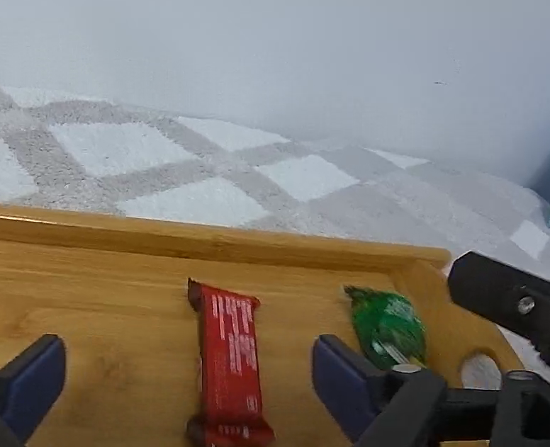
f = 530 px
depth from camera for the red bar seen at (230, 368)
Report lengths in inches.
8.7 in.
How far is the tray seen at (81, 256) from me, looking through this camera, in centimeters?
26.4 cm.
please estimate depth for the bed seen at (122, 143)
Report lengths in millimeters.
398 mm.
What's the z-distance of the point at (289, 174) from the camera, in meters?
0.432 m.
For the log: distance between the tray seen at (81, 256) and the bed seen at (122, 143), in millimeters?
158 mm.
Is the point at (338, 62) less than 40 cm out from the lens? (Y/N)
N.
